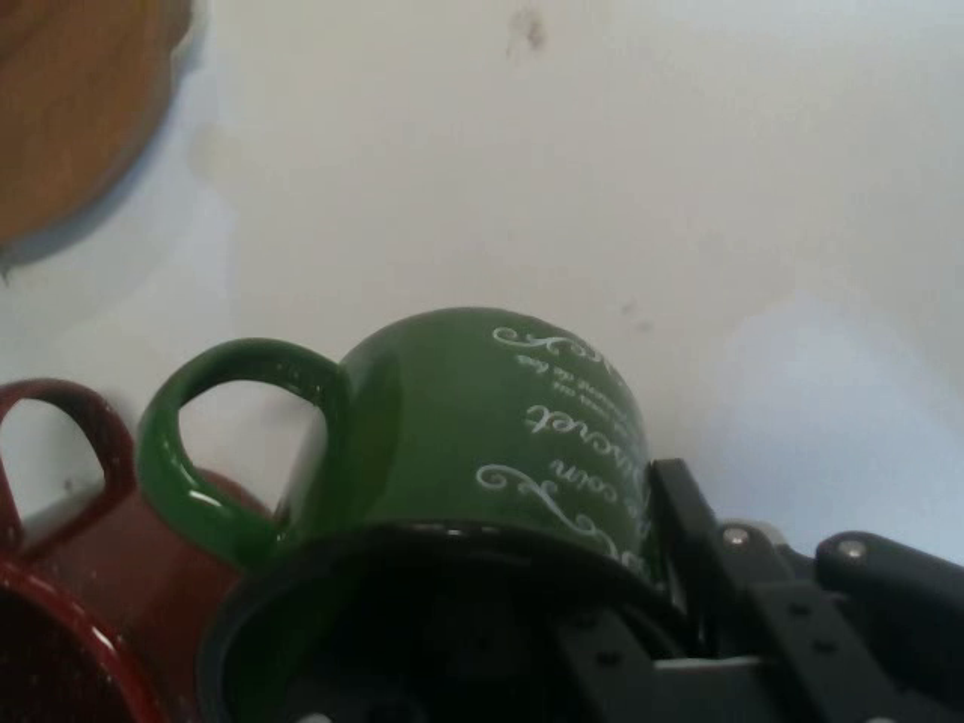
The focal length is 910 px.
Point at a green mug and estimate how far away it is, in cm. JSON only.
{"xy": [470, 414], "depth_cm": 14.3}
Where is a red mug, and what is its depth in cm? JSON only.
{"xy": [109, 598], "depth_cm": 21.5}
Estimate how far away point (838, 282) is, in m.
0.234
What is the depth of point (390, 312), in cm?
26.0
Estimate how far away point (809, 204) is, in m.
0.232
